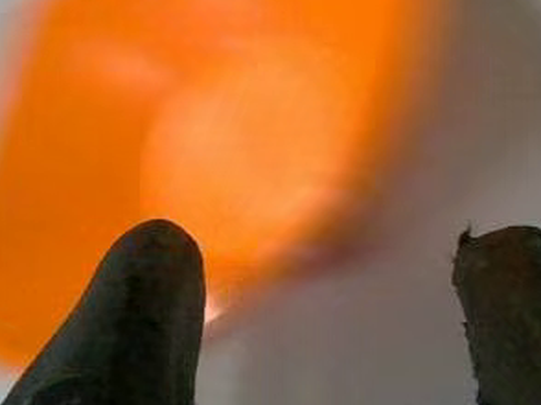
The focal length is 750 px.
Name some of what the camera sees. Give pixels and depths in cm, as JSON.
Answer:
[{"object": "bowl", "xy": [205, 87], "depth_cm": 29.0}]

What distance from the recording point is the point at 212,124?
0.282 meters

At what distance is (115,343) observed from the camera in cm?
7.4

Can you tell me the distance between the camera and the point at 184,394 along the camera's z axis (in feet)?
0.264

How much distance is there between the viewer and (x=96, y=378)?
7.0cm
